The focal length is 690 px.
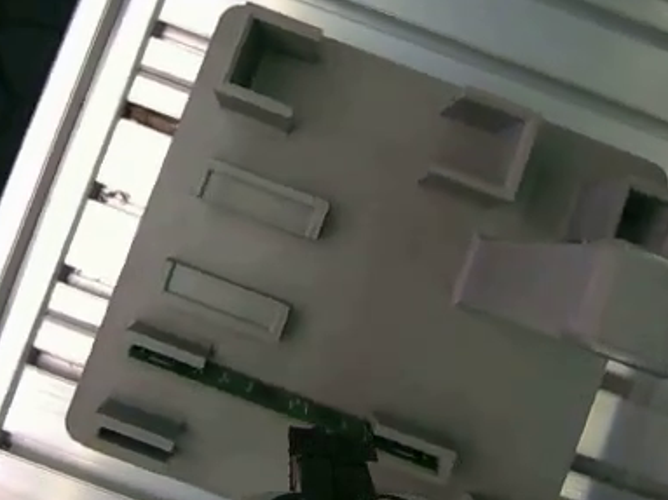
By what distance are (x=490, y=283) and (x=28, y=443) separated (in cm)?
21.6

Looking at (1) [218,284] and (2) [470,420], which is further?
(2) [470,420]

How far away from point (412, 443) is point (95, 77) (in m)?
0.214

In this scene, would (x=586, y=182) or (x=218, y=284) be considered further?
(x=586, y=182)

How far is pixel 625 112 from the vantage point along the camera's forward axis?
0.328 m

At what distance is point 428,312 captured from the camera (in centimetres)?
31.4

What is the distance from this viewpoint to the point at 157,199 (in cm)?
30.1

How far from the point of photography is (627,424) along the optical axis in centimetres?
33.1

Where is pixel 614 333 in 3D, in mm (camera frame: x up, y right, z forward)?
(-20, 69, 178)

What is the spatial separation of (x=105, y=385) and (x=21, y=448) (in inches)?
2.05

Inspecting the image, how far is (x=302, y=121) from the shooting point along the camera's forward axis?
0.306 metres

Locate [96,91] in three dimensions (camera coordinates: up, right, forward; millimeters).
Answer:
(72, -108, 305)

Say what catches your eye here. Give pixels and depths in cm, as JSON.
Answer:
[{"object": "grey fixture tray", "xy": [393, 239], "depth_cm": 31.1}]

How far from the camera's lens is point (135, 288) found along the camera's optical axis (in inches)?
11.87

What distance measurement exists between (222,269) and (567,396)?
0.541ft

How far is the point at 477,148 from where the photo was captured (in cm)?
31.3

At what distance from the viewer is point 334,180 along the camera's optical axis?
0.308 meters
